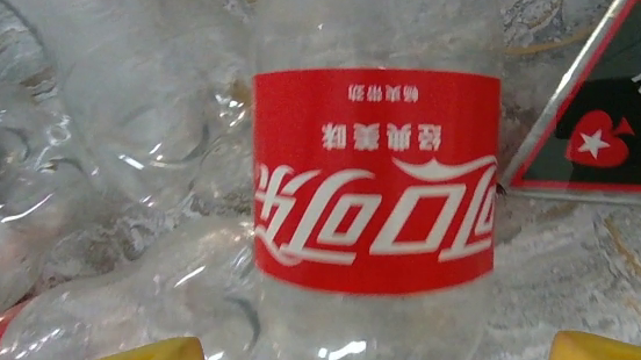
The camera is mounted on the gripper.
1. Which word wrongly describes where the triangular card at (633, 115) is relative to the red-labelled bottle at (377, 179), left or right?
left
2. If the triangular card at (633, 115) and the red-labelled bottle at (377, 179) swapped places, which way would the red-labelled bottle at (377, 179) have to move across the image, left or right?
right
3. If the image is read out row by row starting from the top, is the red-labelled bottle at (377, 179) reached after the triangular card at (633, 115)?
yes
